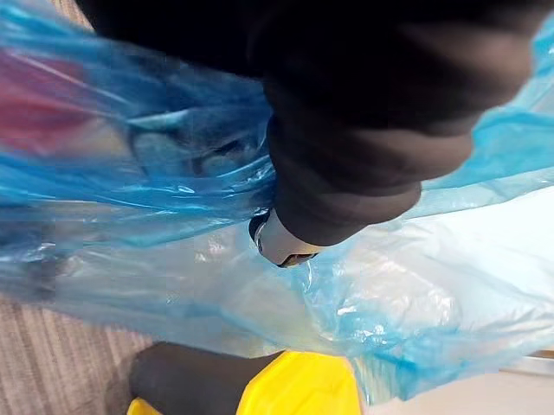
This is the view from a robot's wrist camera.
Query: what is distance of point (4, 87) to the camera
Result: approximately 12.4 cm
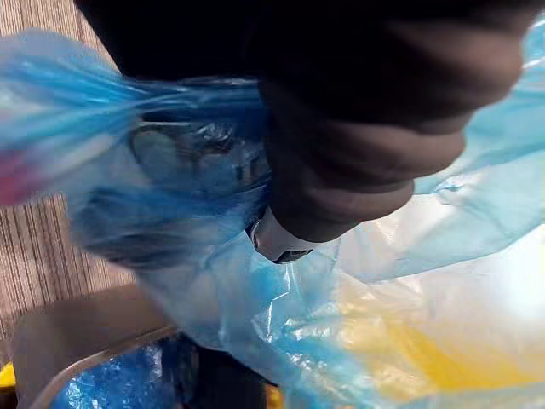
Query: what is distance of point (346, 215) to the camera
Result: approximately 8.4 cm
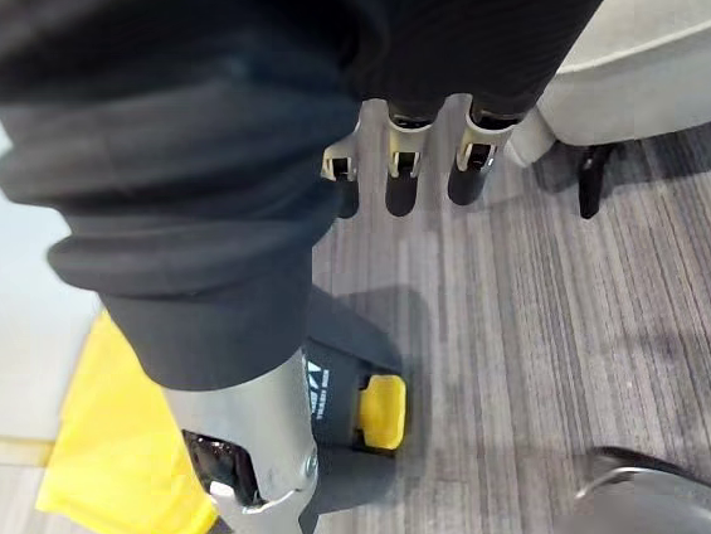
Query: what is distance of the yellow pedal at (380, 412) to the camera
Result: approximately 60.5 cm
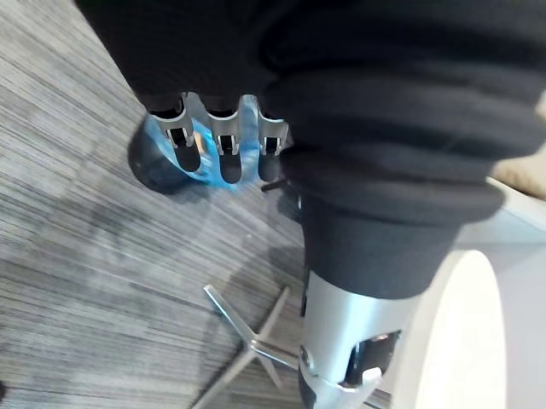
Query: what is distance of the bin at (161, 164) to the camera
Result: approximately 57.2 cm
